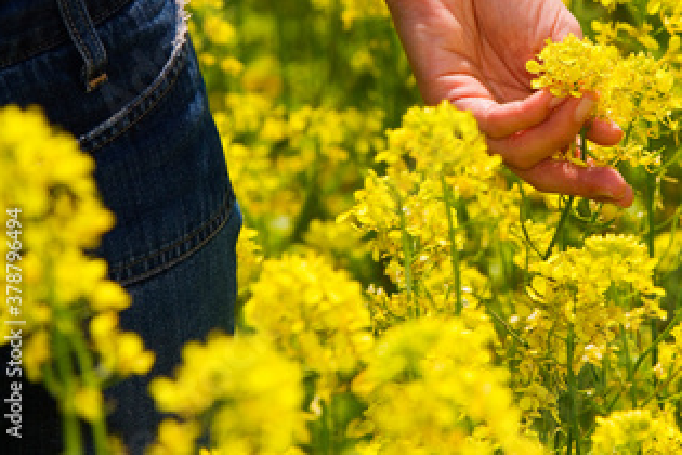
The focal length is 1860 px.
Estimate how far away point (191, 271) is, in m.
0.895
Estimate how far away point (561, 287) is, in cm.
86.2
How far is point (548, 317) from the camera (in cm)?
86.7
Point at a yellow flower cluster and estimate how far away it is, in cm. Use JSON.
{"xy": [312, 317], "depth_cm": 72.8}
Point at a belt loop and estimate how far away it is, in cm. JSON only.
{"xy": [74, 14], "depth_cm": 82.7}
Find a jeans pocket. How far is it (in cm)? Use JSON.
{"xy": [146, 92], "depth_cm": 86.5}
